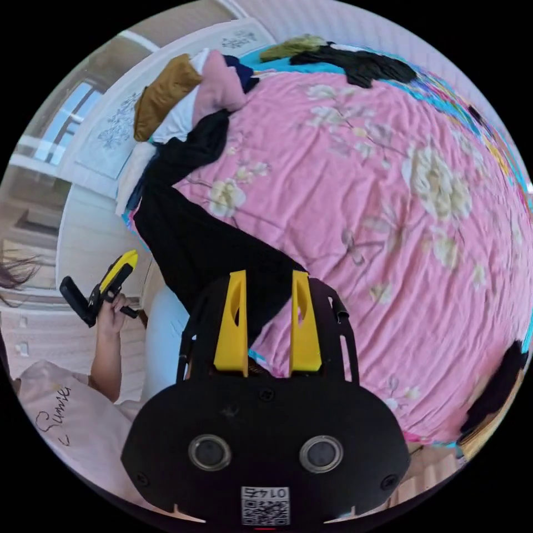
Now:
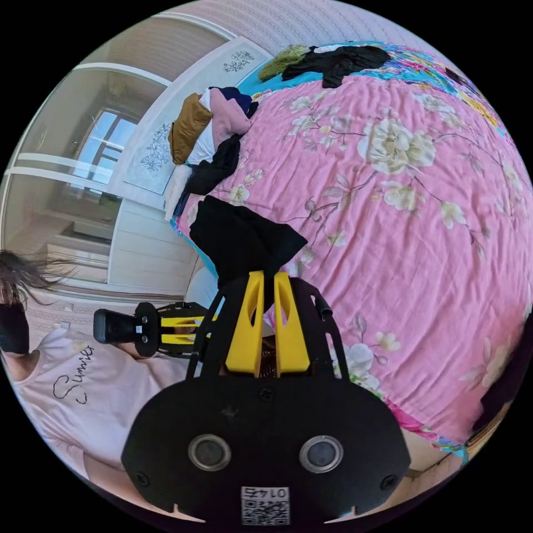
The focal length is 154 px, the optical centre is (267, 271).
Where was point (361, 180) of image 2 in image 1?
[412, 218]
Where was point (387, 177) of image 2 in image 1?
[436, 222]
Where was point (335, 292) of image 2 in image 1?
[372, 355]
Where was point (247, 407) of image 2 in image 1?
on the gripper
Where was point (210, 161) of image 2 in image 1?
[183, 139]
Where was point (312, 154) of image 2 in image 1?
[345, 160]
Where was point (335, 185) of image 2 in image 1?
[380, 215]
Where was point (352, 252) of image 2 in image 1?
[397, 311]
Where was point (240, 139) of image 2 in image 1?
[230, 116]
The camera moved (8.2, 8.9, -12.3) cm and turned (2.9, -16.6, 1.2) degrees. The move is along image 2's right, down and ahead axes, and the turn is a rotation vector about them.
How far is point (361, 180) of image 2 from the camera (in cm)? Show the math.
Match in image 1: (412, 218)
Lens distortion: too large to triangulate
Depth by eye ~ 22.3 cm
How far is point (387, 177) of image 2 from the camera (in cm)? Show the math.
Match in image 1: (436, 222)
Lens distortion: too large to triangulate
Depth by eye ~ 19.2 cm
